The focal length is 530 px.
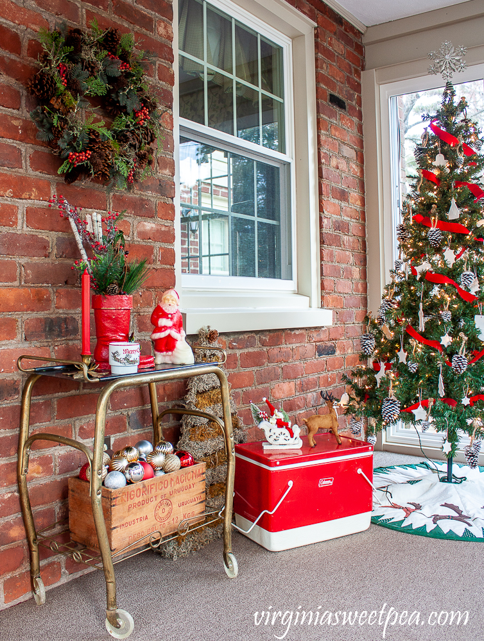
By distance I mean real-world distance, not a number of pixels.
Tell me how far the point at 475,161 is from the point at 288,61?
3.96 ft

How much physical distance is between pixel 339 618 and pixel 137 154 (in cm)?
159

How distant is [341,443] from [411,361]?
58 centimetres

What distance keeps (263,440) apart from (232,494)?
0.74m

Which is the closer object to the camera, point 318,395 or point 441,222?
point 441,222

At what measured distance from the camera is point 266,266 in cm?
278

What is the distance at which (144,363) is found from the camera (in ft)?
5.10

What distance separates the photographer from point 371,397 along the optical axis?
262cm

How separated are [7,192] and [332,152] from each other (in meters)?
2.05

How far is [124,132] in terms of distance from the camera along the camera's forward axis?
176 centimetres

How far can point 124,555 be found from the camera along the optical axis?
1.89 meters

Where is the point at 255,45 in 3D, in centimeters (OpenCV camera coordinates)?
(7, -143, 275)

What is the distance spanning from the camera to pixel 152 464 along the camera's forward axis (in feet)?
5.50

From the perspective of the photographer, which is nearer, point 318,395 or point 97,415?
point 97,415

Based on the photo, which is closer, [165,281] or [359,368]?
[165,281]

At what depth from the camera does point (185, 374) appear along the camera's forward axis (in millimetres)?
1534

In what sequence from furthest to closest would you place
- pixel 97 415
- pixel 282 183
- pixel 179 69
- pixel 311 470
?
1. pixel 282 183
2. pixel 179 69
3. pixel 311 470
4. pixel 97 415

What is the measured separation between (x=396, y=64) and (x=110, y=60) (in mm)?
2213

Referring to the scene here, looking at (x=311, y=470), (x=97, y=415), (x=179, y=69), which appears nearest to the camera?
(x=97, y=415)

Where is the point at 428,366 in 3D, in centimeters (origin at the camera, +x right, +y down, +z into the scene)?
(86, 21, 242)

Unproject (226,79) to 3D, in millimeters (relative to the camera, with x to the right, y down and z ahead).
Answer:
(-73, -1171, 2561)

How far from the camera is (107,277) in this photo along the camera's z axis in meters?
1.58

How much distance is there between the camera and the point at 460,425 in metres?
2.39
